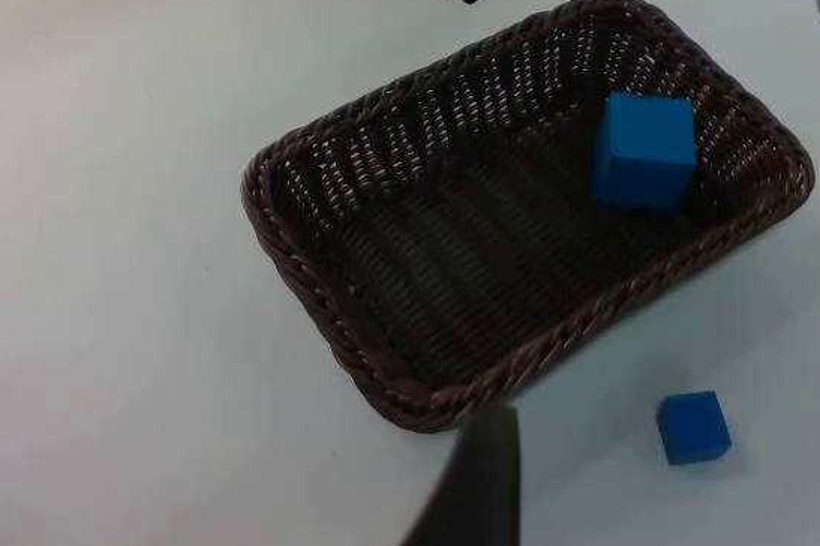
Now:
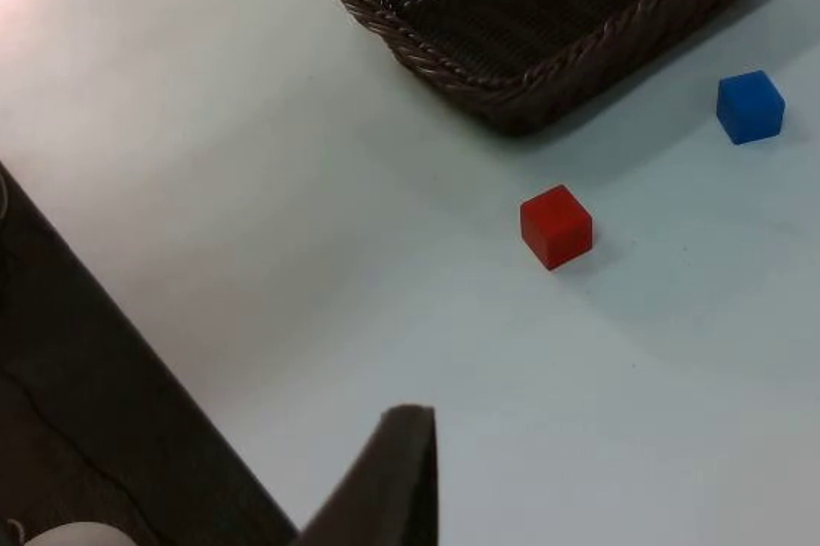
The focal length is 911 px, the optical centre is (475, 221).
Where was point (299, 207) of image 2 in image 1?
[170, 477]
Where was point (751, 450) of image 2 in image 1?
out of view
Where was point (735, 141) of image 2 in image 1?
[671, 462]
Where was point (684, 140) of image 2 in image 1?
[618, 447]
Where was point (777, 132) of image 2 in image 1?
[718, 457]
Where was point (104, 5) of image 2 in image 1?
out of view
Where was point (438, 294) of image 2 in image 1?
out of view
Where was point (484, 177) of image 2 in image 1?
[392, 465]
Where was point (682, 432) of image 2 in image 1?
out of view
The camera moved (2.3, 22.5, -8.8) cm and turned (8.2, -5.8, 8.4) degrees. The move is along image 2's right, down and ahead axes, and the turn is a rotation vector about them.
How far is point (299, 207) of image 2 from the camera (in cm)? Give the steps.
Same point in image 1: (170, 477)
Lens distortion: small
With the camera's turn undone = (170, 477) rotated by (-8.2, 5.8, -8.4) degrees = (307, 652)
Disparity in y = 652 - 207 = 445 px
Pixels from centre = 652 - 221 = 431 px
Depth = (focal length · move down - pixels from centre · move ahead) / disparity = (911 · 22.5 - 431 · (-8.8)) / 445 = (20497.5 - (-3792.8)) / 445 = 24290.3 / 445 = 54.6 cm
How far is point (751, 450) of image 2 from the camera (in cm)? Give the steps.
Same point in image 1: out of view, so can't triangulate
Estimated depth ≈ 41.7 cm
